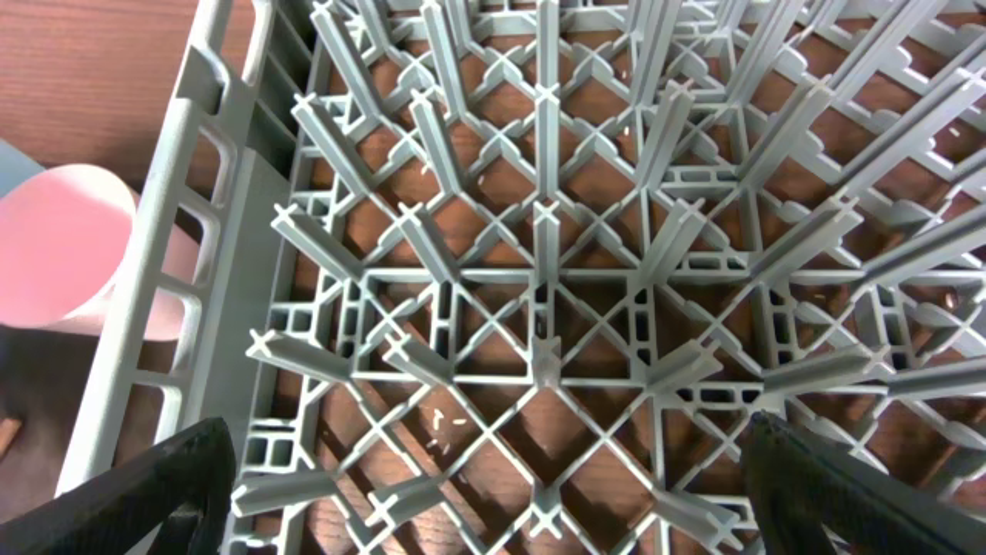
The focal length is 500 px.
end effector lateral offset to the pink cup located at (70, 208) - 7.4 inches left.
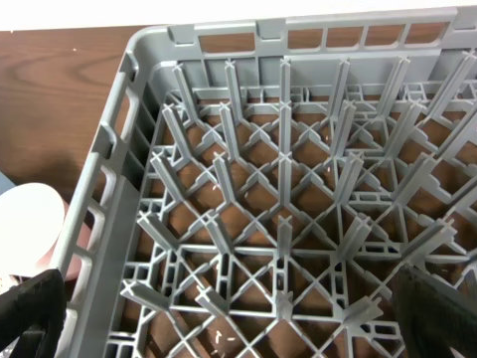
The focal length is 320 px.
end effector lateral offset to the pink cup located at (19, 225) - 6.8 inches left.
